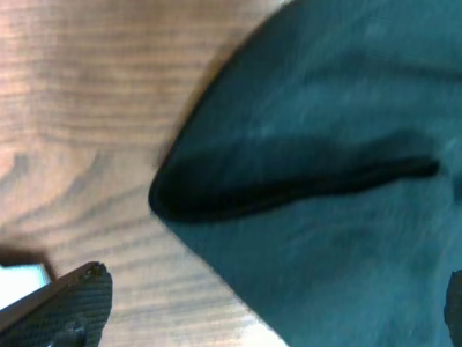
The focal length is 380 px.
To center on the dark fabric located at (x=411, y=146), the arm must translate right.
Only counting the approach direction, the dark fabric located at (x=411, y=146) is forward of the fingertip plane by 54 mm.
